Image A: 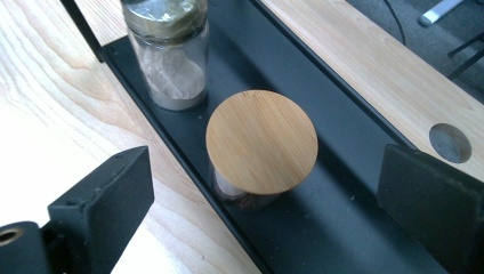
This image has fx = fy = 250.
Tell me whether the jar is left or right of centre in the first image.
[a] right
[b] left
[b] left
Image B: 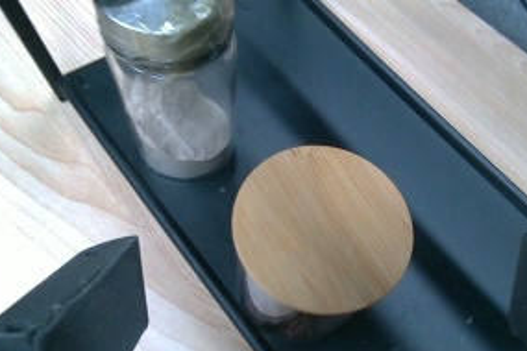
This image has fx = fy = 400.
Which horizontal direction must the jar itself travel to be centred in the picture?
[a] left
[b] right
[b] right
